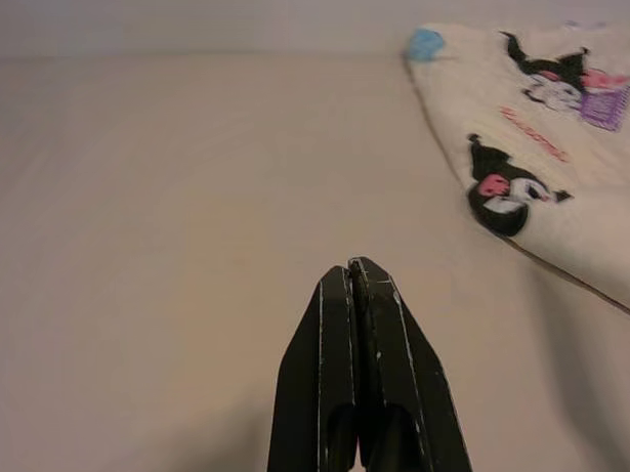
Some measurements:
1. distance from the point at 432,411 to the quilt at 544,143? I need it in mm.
732
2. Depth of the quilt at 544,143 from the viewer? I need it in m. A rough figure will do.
0.68
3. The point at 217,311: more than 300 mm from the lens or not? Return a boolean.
True
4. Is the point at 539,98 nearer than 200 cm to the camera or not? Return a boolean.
True
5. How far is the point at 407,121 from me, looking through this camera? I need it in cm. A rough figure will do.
77
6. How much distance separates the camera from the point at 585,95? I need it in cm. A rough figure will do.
80
